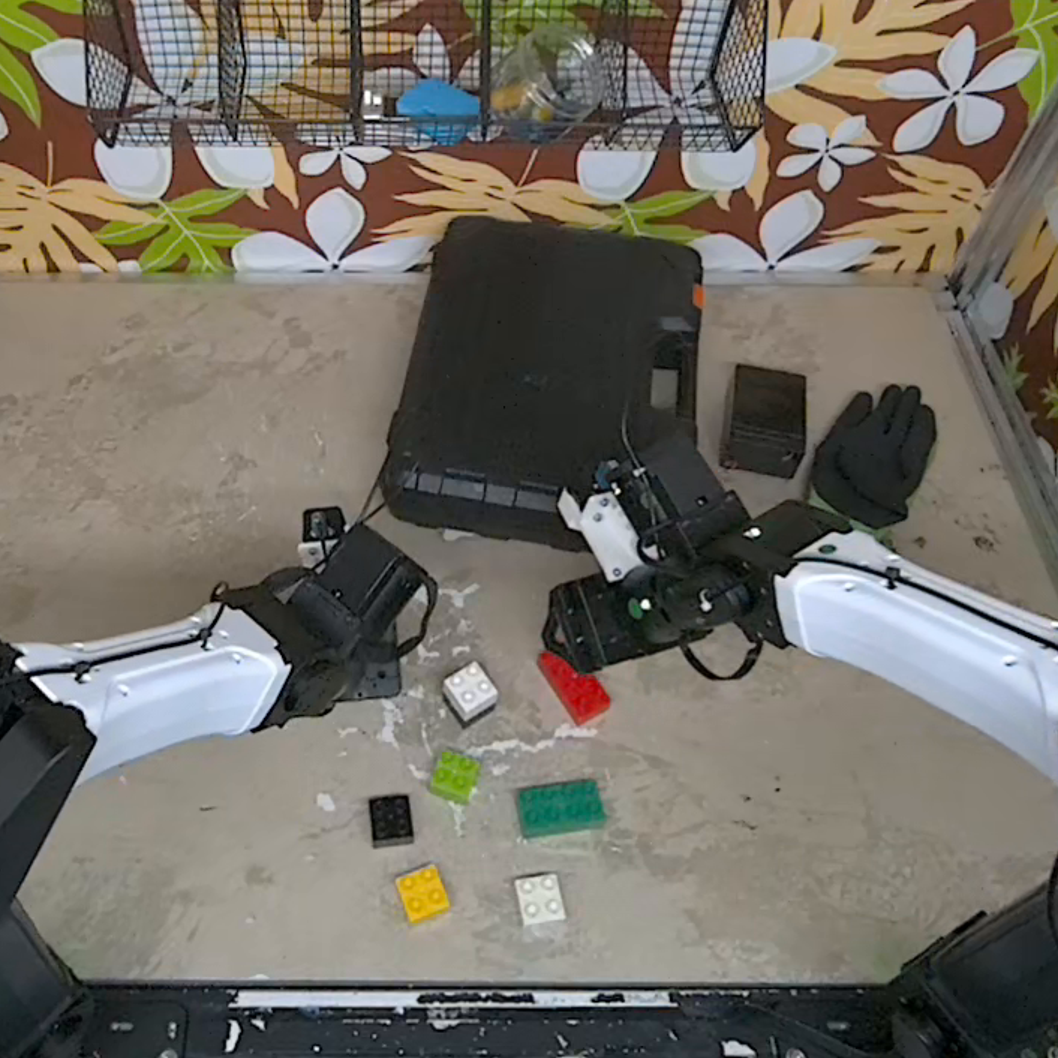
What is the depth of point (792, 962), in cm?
80.1
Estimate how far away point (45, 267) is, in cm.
126.2
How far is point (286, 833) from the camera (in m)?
0.857
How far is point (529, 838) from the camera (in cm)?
85.3
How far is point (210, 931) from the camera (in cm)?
81.2
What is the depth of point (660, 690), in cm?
93.0
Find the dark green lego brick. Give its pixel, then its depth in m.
(555, 806), 0.855 m
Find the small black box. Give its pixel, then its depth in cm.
(766, 433), 104.6 cm
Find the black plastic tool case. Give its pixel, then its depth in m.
(546, 360), 1.066 m
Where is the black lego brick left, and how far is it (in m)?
(390, 815), 0.844 m
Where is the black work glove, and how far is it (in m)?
(866, 466), 1.057 m
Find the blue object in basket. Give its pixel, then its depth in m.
(441, 113), 0.949 m
